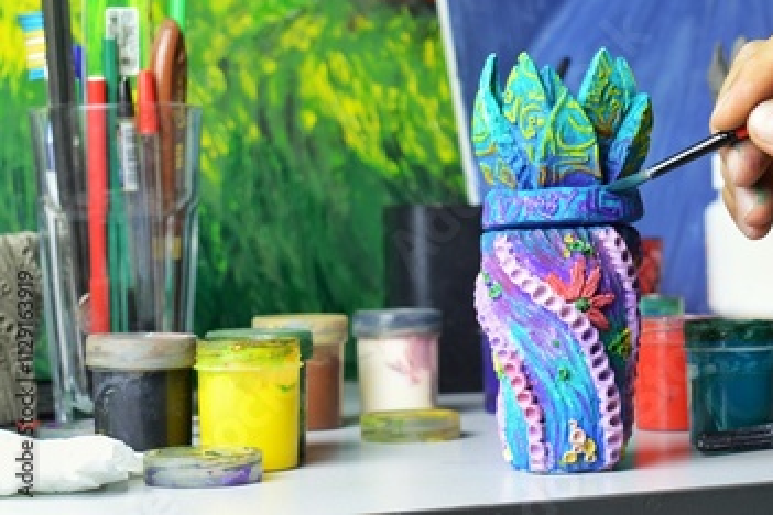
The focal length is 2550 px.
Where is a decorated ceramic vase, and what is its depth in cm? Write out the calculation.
Pixel: (560, 258)
Edge pixels: (556, 73), (564, 469)
Size in the image = sqrt((564 - 556)**2 + (469 - 73)**2) = 396 px
Actual size ~ 13.3 cm
Distance = focal length * actual size / size in the image = 2550 * 13.3 / 396 = 85.6 cm
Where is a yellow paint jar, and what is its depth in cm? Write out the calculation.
Pixel: (249, 397)
Edge pixels: (230, 340), (276, 469)
Size in the image = sqrt((276 - 230)**2 + (469 - 340)**2) = 137 px
Actual size ~ 4.8 cm
Distance = focal length * actual size / size in the image = 2550 * 4.8 / 137 = 89.3 cm
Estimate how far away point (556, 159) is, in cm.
85.9
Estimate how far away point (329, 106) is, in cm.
116.8
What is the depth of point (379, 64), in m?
1.182
